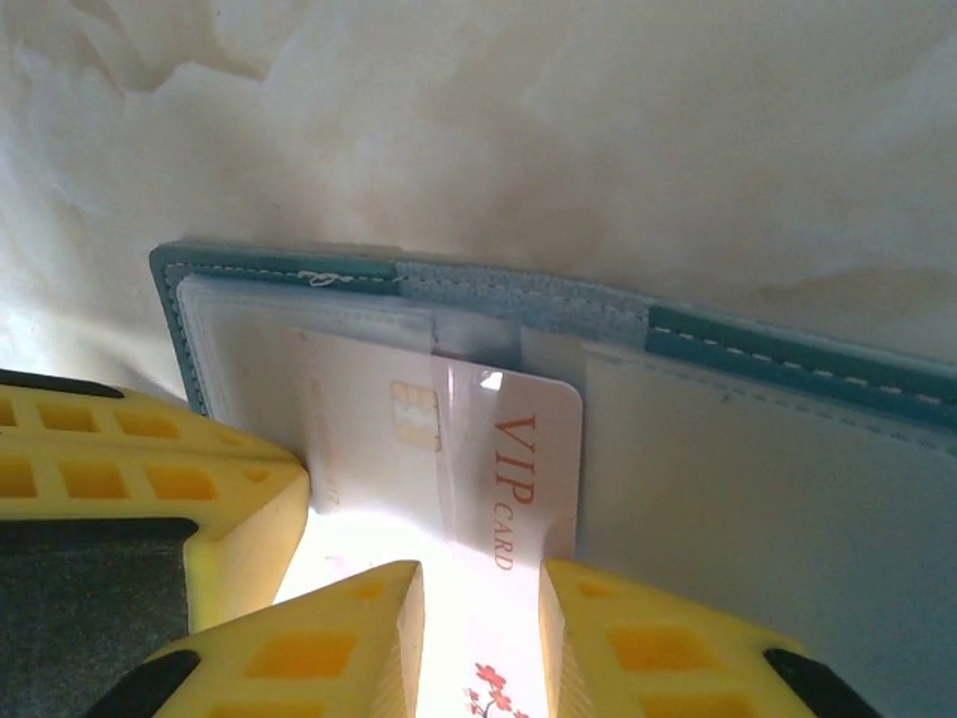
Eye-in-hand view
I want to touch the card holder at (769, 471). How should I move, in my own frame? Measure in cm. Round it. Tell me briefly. 4 cm right, 2 cm up and 0 cm back from the fingertips.
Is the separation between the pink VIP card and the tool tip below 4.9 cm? Yep.
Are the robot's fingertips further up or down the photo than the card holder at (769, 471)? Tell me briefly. The robot's fingertips are further down in the photo.
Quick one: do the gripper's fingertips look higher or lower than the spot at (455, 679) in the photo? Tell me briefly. In the photo, the gripper's fingertips appear higher than the spot at (455, 679).
